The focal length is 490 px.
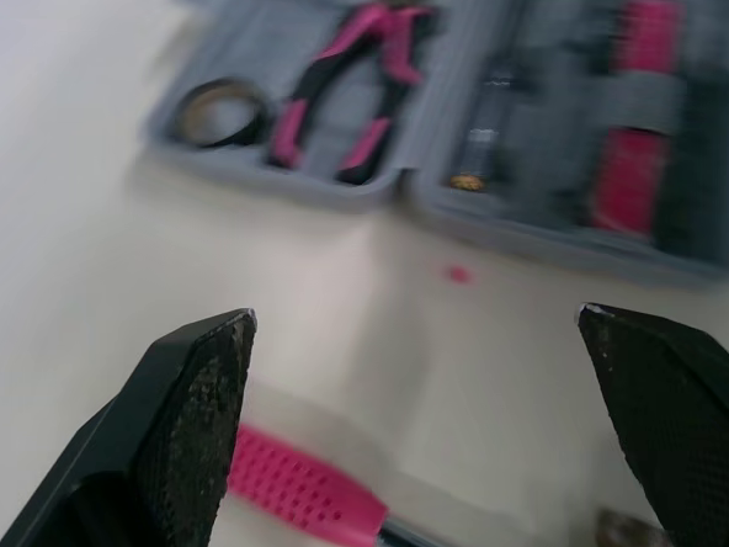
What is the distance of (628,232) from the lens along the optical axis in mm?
163

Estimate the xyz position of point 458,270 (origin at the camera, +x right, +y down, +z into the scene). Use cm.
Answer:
(3.5, -0.1, 17.8)

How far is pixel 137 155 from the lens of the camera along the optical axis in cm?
21.7

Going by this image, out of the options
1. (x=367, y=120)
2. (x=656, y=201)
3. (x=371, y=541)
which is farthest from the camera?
(x=367, y=120)

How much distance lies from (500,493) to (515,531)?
0.038 ft

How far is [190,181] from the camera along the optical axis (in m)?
0.207

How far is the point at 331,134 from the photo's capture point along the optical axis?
0.197 metres

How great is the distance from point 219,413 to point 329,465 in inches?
3.37

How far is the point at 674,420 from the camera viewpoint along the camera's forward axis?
0.070 m

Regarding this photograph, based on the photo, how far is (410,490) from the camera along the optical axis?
0.154 metres

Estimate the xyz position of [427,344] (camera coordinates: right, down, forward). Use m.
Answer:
(0.023, 0.025, 0.170)

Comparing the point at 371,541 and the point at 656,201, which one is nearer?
the point at 371,541

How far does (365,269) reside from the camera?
0.182m

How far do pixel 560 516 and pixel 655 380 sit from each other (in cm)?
9.2

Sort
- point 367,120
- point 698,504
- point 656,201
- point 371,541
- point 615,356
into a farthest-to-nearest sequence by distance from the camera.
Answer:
point 367,120
point 656,201
point 371,541
point 615,356
point 698,504

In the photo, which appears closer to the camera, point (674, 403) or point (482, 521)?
point (674, 403)

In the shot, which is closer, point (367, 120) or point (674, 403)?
point (674, 403)

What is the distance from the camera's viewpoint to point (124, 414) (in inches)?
2.39

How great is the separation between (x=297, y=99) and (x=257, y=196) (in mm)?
45

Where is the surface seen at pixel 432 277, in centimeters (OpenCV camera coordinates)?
(2.6, 0.2, 17.8)

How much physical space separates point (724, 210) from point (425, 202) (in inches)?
4.13

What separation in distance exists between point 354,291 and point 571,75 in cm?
13.2

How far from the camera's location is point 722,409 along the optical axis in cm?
6.1
